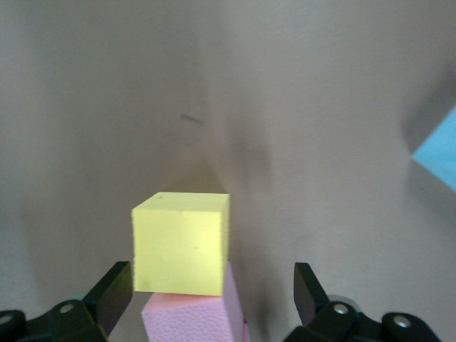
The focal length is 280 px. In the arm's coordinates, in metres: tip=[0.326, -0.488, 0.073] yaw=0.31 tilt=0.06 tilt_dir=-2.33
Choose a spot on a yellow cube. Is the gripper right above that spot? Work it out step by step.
Yellow cube: pixel (182, 243)
Where the gripper would land: (217, 260)
Error right in the picture ≈ -0.024 m
Error up in the picture ≈ 0.012 m
Picture right, in the arm's axes = (cos(yaw), sin(yaw)) = (cos(0.31), sin(0.31)) = (0.952, 0.305)
Picture up, in the arm's axes = (-sin(yaw), cos(yaw)) = (-0.305, 0.952)
Move = error right × picture right + error up × picture up = -0.024 × (0.952, 0.305) + 0.012 × (-0.305, 0.952) = (-0.027, 0.004) m
Goal = tip + move = (0.326, -0.488) + (-0.027, 0.004) = (0.299, -0.484) m
Distance to move = √((-0.027)² + 0.004²) = 0.027 m
Lined up (within 0.02 m)? 0.027 ≥ 0.02, so no
